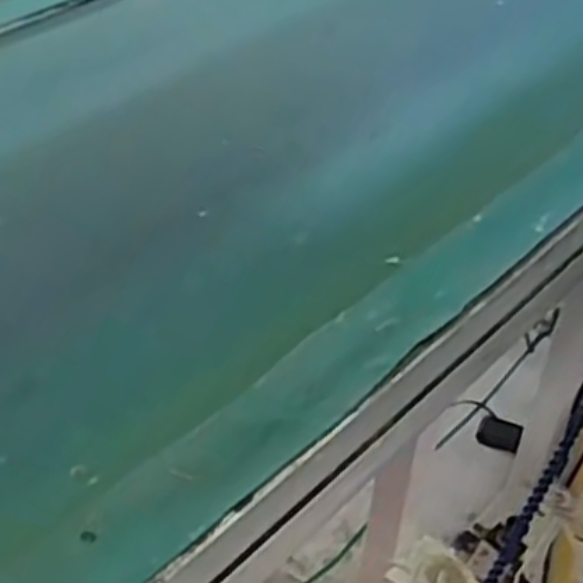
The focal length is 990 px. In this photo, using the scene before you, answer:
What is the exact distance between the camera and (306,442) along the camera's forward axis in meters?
0.42

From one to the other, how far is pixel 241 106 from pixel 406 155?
0.11 metres

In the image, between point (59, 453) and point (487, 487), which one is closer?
point (59, 453)

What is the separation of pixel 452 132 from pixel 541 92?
0.13 m

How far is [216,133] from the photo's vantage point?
622 millimetres

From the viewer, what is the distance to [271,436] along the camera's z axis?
1.383 ft

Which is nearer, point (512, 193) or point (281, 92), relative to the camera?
point (512, 193)

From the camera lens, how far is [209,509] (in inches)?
15.25

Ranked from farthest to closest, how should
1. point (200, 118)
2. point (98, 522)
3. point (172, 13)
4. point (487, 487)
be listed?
point (487, 487) → point (172, 13) → point (200, 118) → point (98, 522)

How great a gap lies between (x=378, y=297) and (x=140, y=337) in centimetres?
11.9

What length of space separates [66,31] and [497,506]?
90.4 centimetres

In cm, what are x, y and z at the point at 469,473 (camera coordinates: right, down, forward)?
(26.5, 27.1, 145.3)

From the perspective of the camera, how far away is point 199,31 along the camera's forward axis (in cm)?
74.5

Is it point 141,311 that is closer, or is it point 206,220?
point 141,311

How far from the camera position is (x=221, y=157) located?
0.60m

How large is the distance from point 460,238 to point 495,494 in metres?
0.97

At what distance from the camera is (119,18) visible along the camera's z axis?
775mm

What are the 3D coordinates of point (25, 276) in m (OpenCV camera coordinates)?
(-0.138, -0.008, 0.519)

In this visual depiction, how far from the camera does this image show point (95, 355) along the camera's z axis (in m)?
0.47

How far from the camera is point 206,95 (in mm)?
659

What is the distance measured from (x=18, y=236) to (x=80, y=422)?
15.6 centimetres

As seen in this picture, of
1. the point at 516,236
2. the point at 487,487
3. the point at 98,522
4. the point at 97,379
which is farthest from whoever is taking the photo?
the point at 487,487

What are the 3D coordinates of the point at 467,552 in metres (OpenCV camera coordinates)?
(0.164, 0.243, 0.902)
